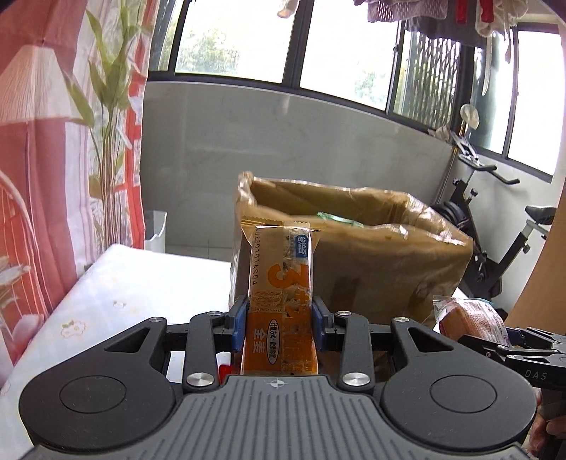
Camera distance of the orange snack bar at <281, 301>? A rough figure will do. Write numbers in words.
Thirteen centimetres
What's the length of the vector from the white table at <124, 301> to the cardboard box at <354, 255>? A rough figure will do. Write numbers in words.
Thirty-eight centimetres
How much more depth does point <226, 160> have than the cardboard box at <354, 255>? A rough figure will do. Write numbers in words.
One hundred nineteen centimetres
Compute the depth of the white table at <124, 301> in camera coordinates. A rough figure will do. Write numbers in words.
Forty centimetres
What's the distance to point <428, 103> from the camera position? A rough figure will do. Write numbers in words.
One hundred seventy centimetres
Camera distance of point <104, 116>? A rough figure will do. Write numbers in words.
Forty-six centimetres
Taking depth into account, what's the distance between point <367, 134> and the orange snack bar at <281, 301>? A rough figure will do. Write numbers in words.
One hundred sixty-seven centimetres
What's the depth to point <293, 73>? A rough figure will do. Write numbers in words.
One hundred forty-one centimetres
